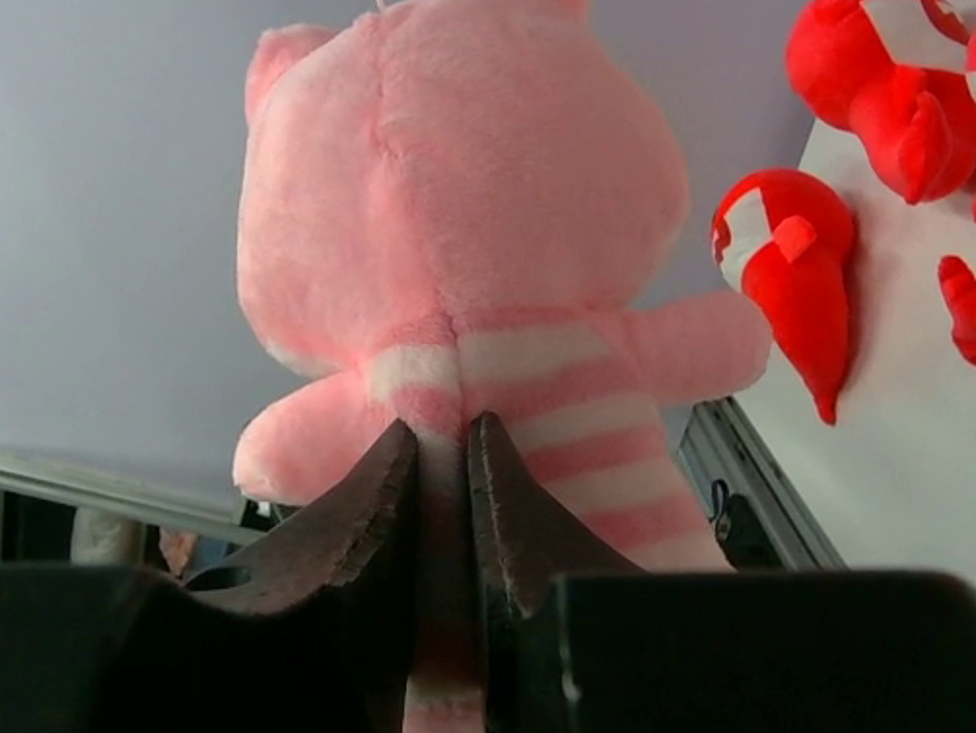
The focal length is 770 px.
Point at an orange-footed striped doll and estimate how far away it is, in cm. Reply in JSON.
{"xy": [463, 193], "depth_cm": 16.1}
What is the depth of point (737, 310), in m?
0.189
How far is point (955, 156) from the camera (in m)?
0.446
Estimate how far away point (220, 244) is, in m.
0.854
